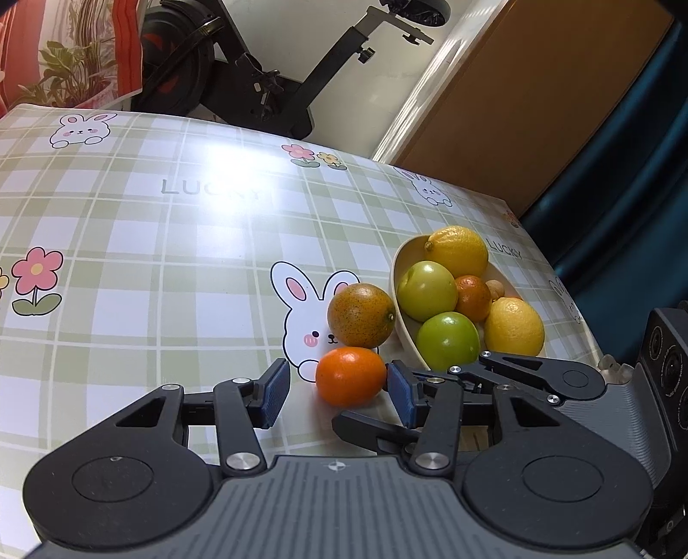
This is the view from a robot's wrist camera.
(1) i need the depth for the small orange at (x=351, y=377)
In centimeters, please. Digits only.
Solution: 15.1
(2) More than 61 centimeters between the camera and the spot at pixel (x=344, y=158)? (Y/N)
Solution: N
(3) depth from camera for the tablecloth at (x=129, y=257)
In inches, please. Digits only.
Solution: 6.9
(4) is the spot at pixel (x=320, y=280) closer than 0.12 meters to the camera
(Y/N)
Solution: N
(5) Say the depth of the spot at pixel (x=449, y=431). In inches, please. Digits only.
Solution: 2.7
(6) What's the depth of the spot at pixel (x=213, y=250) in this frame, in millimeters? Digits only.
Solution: 210
